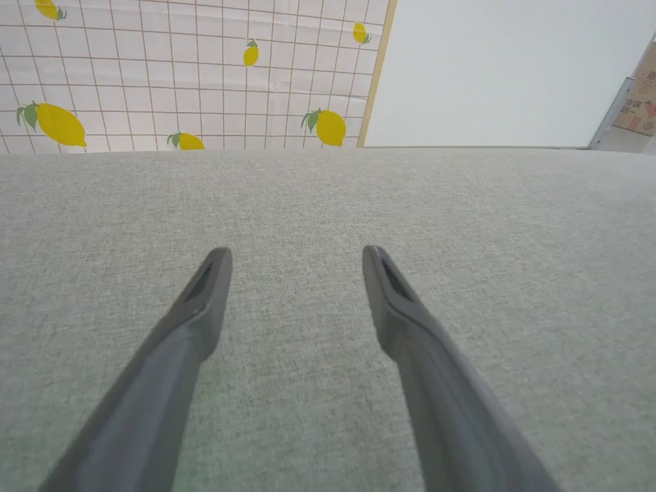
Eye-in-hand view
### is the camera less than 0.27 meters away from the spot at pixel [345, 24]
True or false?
False.

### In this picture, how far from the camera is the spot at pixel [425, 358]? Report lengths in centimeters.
Roughly 7.3 centimeters.

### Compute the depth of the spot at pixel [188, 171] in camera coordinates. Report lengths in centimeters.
Maybe 21.7 centimeters.

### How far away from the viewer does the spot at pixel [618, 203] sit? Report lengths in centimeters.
Maybe 27.9 centimeters.

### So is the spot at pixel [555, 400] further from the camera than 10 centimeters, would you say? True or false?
True.

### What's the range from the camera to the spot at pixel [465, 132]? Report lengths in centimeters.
About 118.5 centimeters from the camera.

